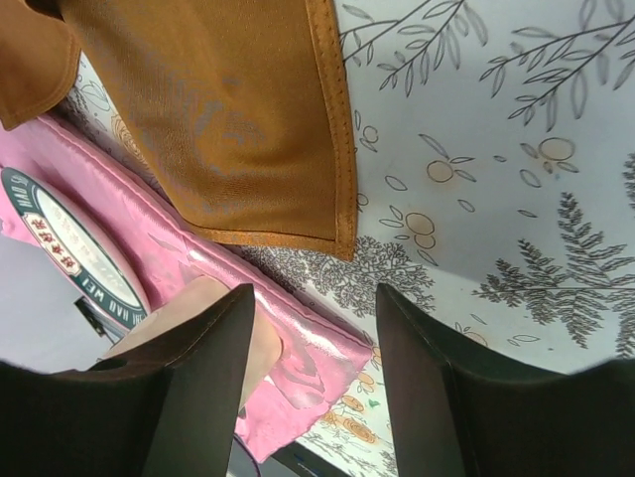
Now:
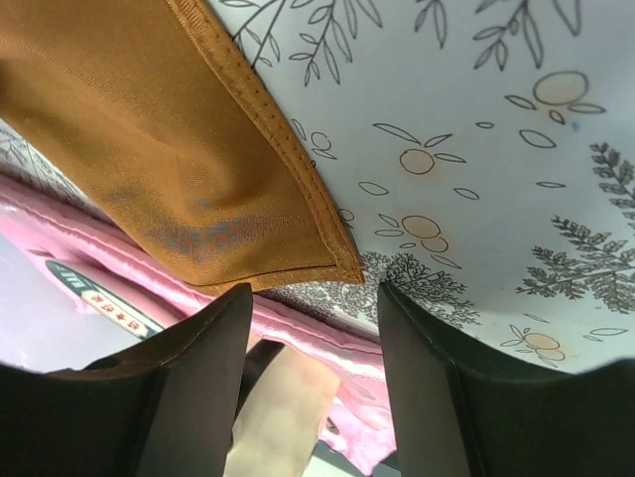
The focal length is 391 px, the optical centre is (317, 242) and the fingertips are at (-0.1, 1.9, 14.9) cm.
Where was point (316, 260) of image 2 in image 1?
[319, 232]
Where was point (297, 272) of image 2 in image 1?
[296, 238]
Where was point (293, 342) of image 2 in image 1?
[263, 301]
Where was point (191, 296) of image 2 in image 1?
[180, 237]
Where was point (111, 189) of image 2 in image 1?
[150, 117]
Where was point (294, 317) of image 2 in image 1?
[268, 282]
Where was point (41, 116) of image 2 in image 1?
[108, 30]
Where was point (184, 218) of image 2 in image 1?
[211, 162]
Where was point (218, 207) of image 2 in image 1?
[251, 162]
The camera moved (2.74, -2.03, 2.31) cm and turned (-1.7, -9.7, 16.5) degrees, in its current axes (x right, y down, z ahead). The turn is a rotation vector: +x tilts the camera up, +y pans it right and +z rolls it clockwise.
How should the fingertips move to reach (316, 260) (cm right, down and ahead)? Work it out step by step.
Match in image 1: (319, 232)
Lens distortion: small
With the camera's turn undone = (319, 232) rotated by (1.7, 9.7, -16.5) degrees = (380, 211)
Parallax in x = 380 − 316 = 64 px
Pixels from centre = 380 − 317 = 63 px
Depth = (focal length × move right − pixels from centre × move ahead) / parallax = (391 × 2.74 − 63 × 2.31) / 64 = (1071.34 − 145.53) / 64 = 925.81 / 64 = 14.5 cm
Right of the camera = (x − centre x) × depth / focal length = (316 − 317) × 14.5 / 391 = 0.0 cm
Down from the camera = (y − centre y) × depth / focal length = (260 − 242) × 14.5 / 391 = 0.7 cm
From the fingertips = (right, down, depth) − fingertips = (0.0, 0.7, 14.5) − (-0.1, 1.9, 14.9) = (0.1, -1.2, -0.4) cm
If I closed now, would that point be between the fingertips? maybe
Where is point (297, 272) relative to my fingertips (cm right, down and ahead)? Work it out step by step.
Match in image 1: (296, 238)
Lens distortion: small
With the camera's turn undone = (296, 238) rotated by (1.7, 9.7, -16.5) degrees = (360, 223)
Parallax in x = 360 − 297 = 63 px
Pixels from centre = 360 − 317 = 43 px
Depth = (focal length × move right − pixels from centre × move ahead) / parallax = (391 × 2.74 − 43 × 2.31) / 63 = (1071.34 − 99.33) / 63 = 972.01 / 63 = 15.4 cm
Right of the camera = (x − centre x) × depth / focal length = (297 − 317) × 15.4 / 391 = -0.8 cm
Down from the camera = (y − centre y) × depth / focal length = (272 − 242) × 15.4 / 391 = 1.2 cm
From the fingertips = (right, down, depth) − fingertips = (-0.8, 1.2, 15.4) − (-0.1, 1.9, 14.9) = (-0.7, -0.7, 0.5) cm
If I closed now, would that point be between the fingertips? maybe
